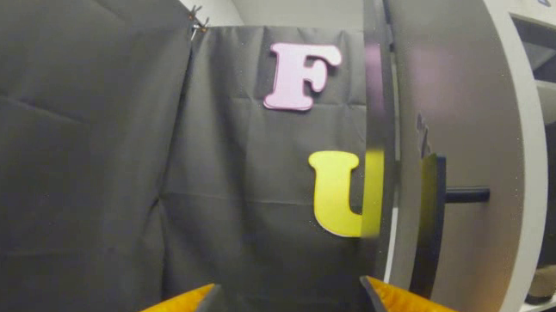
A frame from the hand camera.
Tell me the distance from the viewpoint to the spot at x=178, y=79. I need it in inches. The camera is separated from the spot at x=178, y=79 by 42.7 in.
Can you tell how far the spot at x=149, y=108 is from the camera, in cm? In this image, the depth of the spot at x=149, y=108 is roughly 91.0 cm.
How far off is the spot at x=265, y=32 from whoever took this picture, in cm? In camera coordinates, the spot at x=265, y=32 has a depth of 123.4 cm.
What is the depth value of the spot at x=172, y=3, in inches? From where the picture was taken, the spot at x=172, y=3 is about 39.1 in away.
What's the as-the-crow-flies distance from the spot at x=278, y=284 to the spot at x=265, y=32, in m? A string stretched from the spot at x=278, y=284 to the spot at x=265, y=32 would measure 1.273 m.
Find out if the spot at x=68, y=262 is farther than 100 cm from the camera no
